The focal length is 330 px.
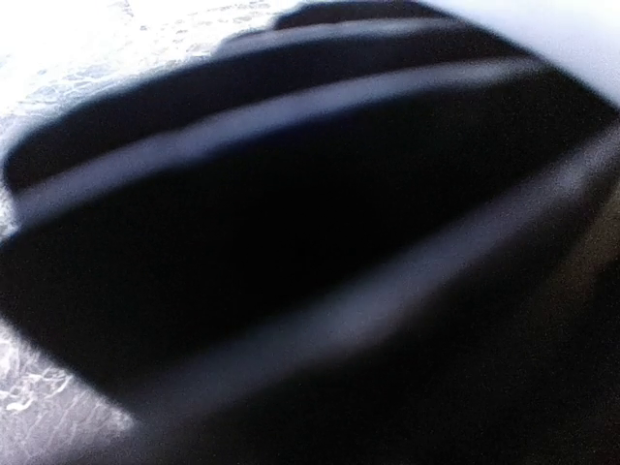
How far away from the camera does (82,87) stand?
0.153 metres

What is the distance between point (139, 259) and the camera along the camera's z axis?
0.103 metres

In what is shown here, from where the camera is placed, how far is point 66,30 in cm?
17.4

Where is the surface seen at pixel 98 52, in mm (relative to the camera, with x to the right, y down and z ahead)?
(-132, -118, 166)

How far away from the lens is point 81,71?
0.158 metres

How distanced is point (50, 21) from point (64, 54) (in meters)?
0.070

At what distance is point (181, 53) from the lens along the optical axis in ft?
0.568

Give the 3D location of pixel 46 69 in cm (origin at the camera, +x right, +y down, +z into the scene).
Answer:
(-16.8, -10.9, 15.5)

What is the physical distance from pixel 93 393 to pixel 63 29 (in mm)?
252

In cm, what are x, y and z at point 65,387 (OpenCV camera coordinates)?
(-8.9, 5.8, 9.4)

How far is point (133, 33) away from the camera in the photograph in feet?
0.583

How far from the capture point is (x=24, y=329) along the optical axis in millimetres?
97

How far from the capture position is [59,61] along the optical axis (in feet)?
0.523

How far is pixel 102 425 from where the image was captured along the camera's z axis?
0.092 meters

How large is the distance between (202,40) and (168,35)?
0.026m
